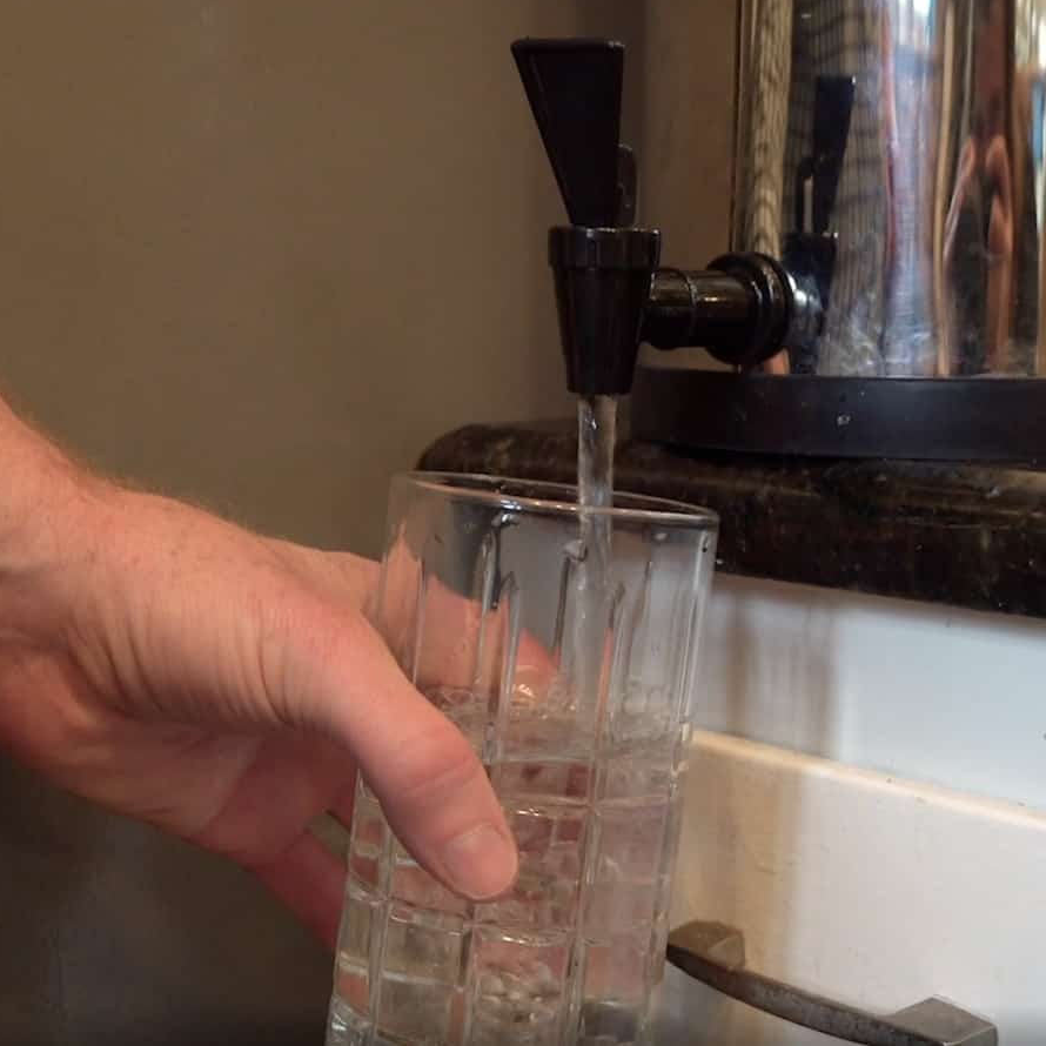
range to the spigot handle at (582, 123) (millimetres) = 543
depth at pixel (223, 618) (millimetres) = 569
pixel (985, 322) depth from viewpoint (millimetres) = 601
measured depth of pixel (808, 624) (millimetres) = 607
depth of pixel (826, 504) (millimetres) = 585
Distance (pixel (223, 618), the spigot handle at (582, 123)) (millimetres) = 152
